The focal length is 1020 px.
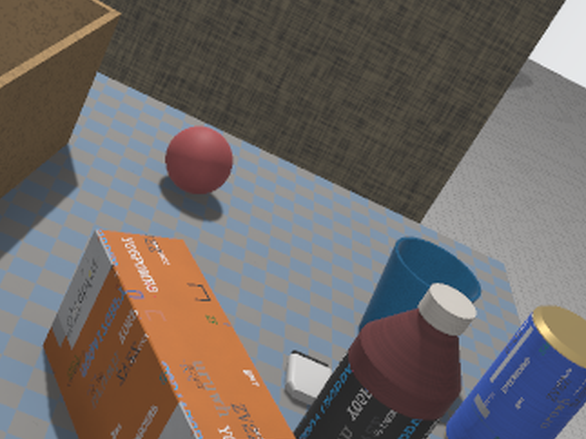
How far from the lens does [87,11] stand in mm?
784

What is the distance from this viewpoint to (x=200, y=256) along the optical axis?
0.79 meters

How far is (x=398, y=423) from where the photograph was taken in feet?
1.88

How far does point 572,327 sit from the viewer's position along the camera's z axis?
69.9cm

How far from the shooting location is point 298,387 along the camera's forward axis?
69.1 cm

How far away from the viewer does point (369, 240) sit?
3.131ft

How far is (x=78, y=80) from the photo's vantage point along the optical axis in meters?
0.77
